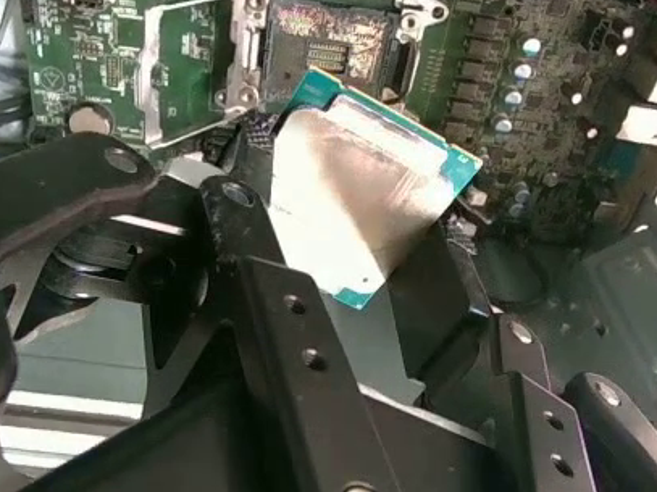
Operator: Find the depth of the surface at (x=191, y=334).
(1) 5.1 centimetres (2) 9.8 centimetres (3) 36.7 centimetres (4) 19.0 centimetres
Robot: 2
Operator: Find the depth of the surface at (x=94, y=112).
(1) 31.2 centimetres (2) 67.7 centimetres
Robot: 1
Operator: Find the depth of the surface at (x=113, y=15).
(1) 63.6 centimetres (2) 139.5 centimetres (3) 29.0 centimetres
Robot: 3
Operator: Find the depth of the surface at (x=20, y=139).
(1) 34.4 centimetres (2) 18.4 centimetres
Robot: 1
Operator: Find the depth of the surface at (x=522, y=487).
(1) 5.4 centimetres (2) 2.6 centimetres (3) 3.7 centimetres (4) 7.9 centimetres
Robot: 4
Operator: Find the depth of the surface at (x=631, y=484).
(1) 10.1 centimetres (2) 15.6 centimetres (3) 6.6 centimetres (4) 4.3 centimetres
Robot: 1
